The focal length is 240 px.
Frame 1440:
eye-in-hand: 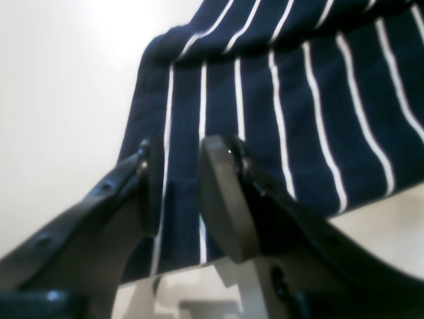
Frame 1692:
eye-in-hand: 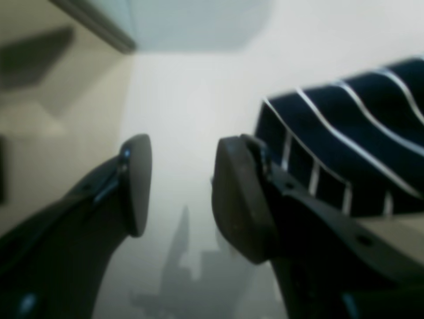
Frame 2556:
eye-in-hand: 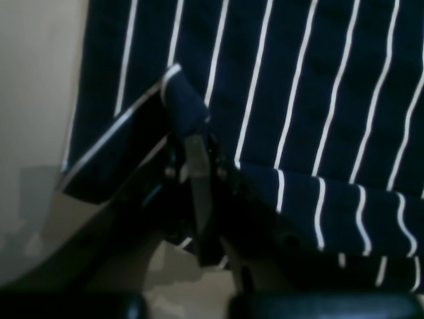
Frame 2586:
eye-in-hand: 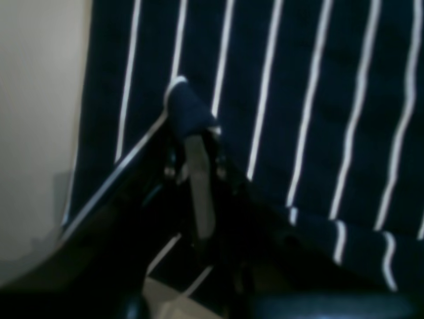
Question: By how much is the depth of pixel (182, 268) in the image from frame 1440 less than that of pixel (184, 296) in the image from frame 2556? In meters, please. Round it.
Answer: 0.03

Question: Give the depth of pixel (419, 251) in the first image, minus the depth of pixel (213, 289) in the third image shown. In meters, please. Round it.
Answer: -0.04

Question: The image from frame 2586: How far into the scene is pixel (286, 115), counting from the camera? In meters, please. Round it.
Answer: 0.15

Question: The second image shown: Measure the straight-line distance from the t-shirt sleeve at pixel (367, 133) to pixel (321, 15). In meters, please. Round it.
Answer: 0.11

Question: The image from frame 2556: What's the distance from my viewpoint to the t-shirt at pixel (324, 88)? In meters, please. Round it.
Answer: 0.17

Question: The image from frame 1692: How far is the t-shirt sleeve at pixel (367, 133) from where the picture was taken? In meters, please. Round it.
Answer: 0.20

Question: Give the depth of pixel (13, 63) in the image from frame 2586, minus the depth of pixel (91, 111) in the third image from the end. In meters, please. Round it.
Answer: -0.19

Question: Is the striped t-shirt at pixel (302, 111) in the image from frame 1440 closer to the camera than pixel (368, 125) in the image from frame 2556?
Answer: yes

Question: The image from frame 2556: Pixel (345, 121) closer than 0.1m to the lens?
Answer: no

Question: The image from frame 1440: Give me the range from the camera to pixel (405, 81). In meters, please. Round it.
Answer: 0.15

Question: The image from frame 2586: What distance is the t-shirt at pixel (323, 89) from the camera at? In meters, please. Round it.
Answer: 0.15

